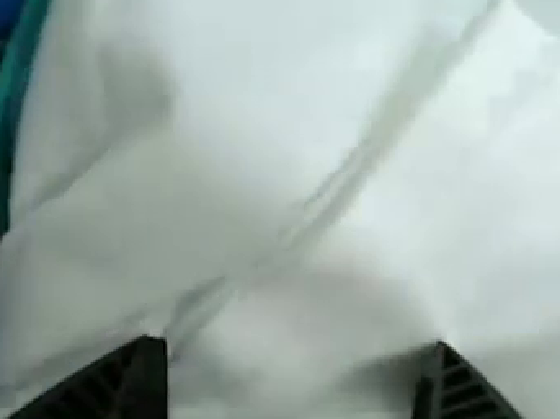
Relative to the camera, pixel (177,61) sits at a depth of 13.4 cm.
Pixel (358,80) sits 14.3 cm from the camera.
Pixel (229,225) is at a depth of 13.7 cm.
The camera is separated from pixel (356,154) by 14.1 cm.
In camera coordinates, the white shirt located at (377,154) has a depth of 14.1 cm.
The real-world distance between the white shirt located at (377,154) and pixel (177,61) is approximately 4.1 cm.
